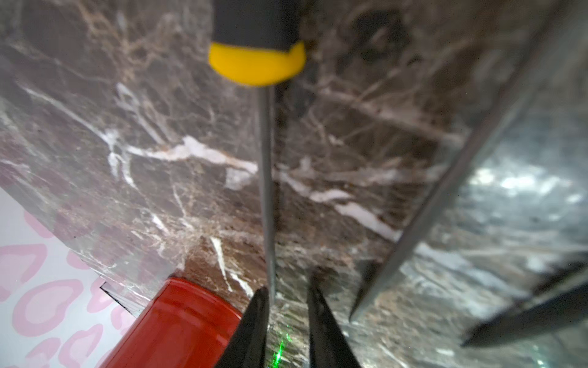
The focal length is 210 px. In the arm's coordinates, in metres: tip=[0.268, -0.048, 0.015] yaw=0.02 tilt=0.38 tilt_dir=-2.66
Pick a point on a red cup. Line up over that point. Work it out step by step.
Red cup: at (180, 334)
Going straight down, the gripper lands at: (292, 284)
Error right in the image: about -0.067 m
Error up in the image: about -0.055 m
Image right, in the arm's axes = (cos(yaw), sin(yaw)) = (cos(0.02), sin(0.02)) = (1.000, 0.020)
Image up, in the arm's axes = (-sin(yaw), cos(yaw)) = (-0.020, 1.000)
Move = error right * image right + error up * image up = -0.067 * (1.000, 0.020) + (-0.055) * (-0.020, 1.000) = (-0.066, -0.056) m
Target = tip + move = (0.268, -0.048) + (-0.066, -0.056) = (0.202, -0.104) m
Length of the move = sqrt((-0.066)^2 + (-0.056)^2) = 0.087 m
Already lined up (within 0.02 m)? 0.087 >= 0.02, so no
